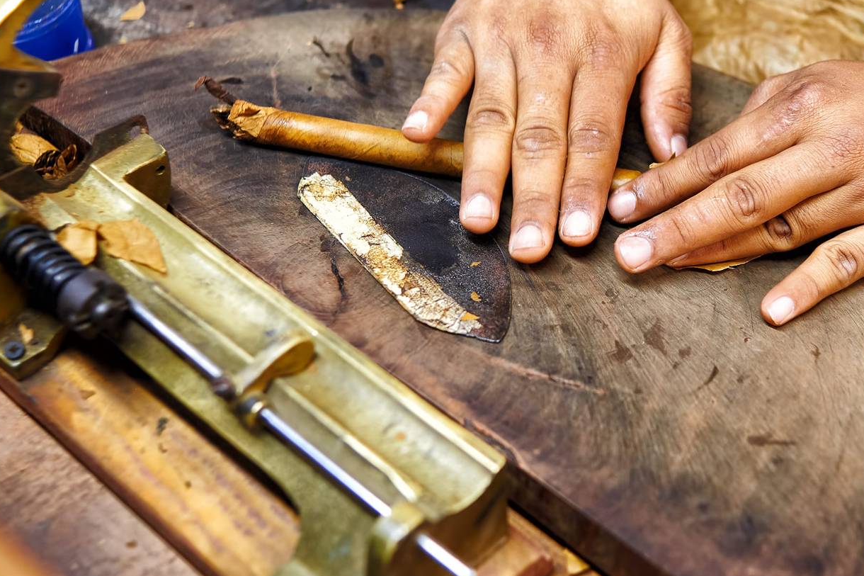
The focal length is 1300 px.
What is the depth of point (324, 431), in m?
0.417
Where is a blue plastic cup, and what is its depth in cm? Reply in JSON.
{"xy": [42, 23], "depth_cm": 57.3}
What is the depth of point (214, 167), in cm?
53.2
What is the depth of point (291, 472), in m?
0.421
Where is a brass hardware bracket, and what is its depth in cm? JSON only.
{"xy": [221, 322], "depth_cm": 44.5}
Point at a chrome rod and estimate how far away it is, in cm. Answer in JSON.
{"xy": [290, 436], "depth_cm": 41.5}
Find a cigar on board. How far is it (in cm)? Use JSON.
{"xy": [345, 137], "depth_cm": 53.4}
